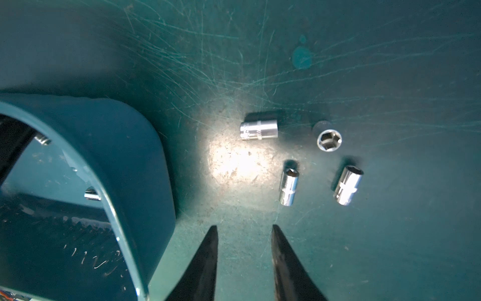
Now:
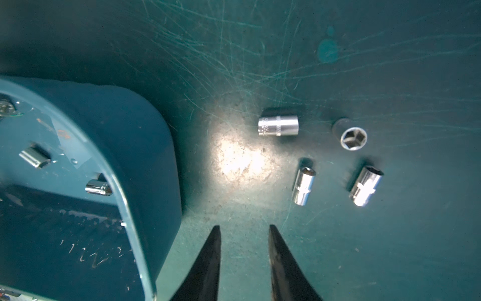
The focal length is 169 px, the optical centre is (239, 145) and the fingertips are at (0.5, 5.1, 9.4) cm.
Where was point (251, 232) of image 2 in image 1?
[243, 234]
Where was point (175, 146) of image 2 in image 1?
[166, 152]
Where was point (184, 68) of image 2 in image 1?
[170, 79]
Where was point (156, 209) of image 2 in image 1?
[146, 213]
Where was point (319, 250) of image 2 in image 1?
[309, 250]
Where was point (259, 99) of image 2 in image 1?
[241, 105]
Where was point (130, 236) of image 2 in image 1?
[119, 240]
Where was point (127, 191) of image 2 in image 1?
[113, 197]
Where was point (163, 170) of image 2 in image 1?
[153, 176]
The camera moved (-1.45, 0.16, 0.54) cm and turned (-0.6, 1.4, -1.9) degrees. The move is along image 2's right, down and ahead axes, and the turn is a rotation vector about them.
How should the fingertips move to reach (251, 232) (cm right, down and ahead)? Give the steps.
In image 1: (243, 234)
Lens distortion: small
With the camera's turn undone = (243, 234) rotated by (0.6, -1.4, 1.9) degrees = (236, 232)
Disparity in x = 236 - 251 = -15 px
Pixels from centre = 236 - 239 = -3 px
Depth = (focal length * move right - pixels from centre * move ahead) / disparity = (169 * (-1.45) - (-3) * 0.54) / (-15) = (-245.05 - (-1.62)) / (-15) = -243.43 / (-15) = 16.2 cm
Right of the camera: about 1.2 cm
Down from the camera: about 7.8 cm
Offset = (right, down, depth) - fingertips = (1.2, 7.8, 16.2) - (0.5, 5.1, 9.4) = (0.7, 2.7, 6.8) cm
If I closed now, would that point be between the fingertips? no
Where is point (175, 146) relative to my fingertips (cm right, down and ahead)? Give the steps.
In image 1: (166, 152)
Lens distortion: small
With the camera's turn undone = (166, 152) rotated by (0.6, -1.4, 1.9) degrees = (161, 148)
Disparity in x = 161 - 175 = -14 px
Pixels from centre = 161 - 239 = -78 px
Depth = (focal length * move right - pixels from centre * move ahead) / disparity = (169 * (-1.45) - (-78) * 0.54) / (-14) = (-245.05 - (-42.12)) / (-14) = -202.93 / (-14) = 14.5 cm
Right of the camera = (x - centre x) * depth / focal length = (175 - 239) * 14.5 / 169 = -5.5 cm
Down from the camera = (y - centre y) * depth / focal length = (146 - 145) * 14.5 / 169 = 0.1 cm
Offset = (right, down, depth) - fingertips = (-5.5, 0.1, 14.5) - (0.5, 5.1, 9.4) = (-6.0, -5.0, 5.1) cm
If I closed now, would that point be between the fingertips? no
